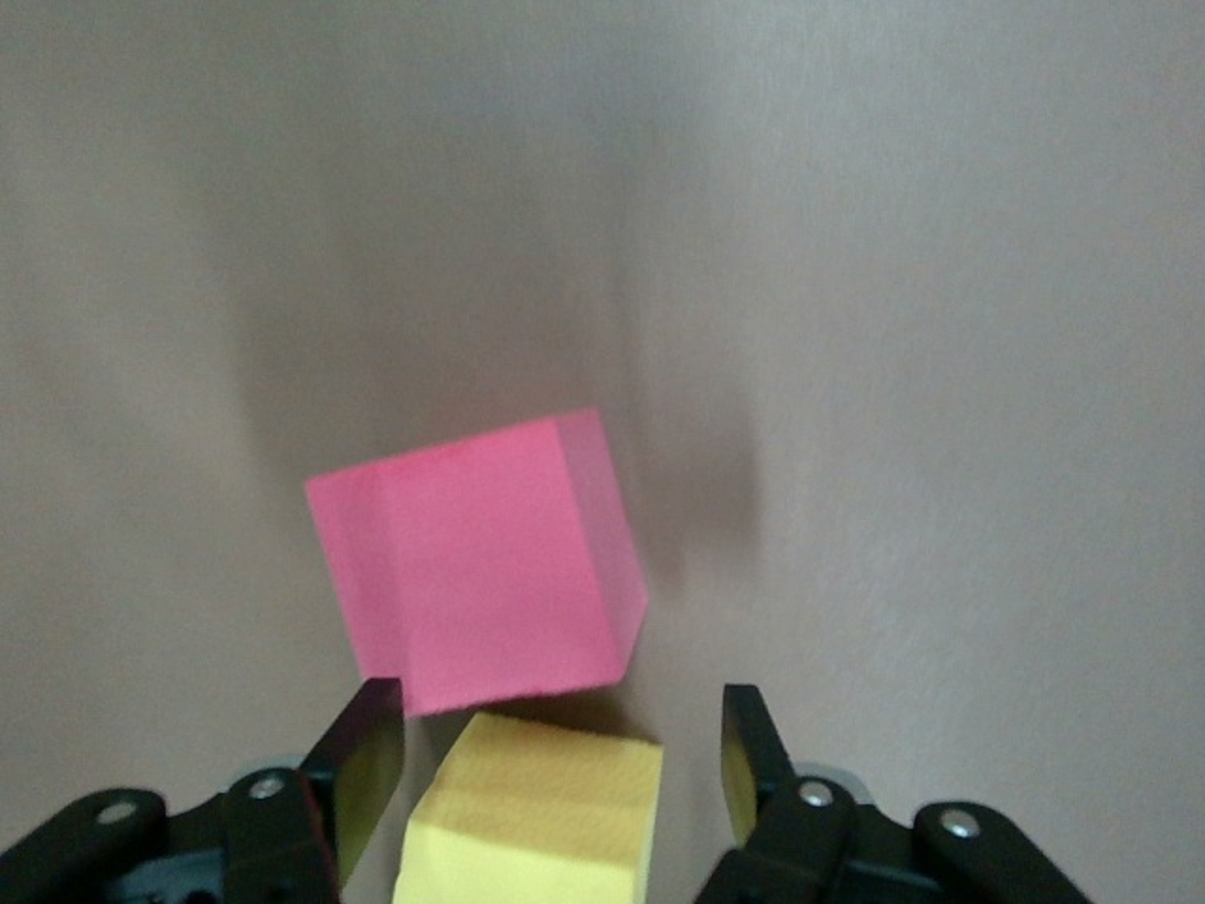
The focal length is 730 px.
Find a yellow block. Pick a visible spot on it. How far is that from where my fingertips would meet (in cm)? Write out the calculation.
Where the fingertips would meet: pixel (562, 735), depth ≈ 16.4 cm
Yellow block: pixel (537, 814), depth ≈ 17.5 cm
Ahead = object depth − fingertip depth = 17.5 − 16.4 = 1.1 cm
Right of the fingertips ≈ -0.7 cm
Down from the fingertips ≈ 2.3 cm
Straight-line distance = √(ahead² + right² + down²) = √(1.1² + (-0.7)² + 2.3²) = 2.6 cm
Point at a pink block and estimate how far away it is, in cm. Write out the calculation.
Pixel: (482, 560)
Edges: (451, 444), (515, 696)
Span in pixels = √((515 − 451)² + (696 − 444)²) = 260 px
Real span ≈ 5.7 cm
Distance = focal length × real span / span in pixels = 730 × 5.7 / 260 = 16.0 cm
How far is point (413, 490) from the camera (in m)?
0.161
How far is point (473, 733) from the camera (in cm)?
21.0
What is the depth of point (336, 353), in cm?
22.1
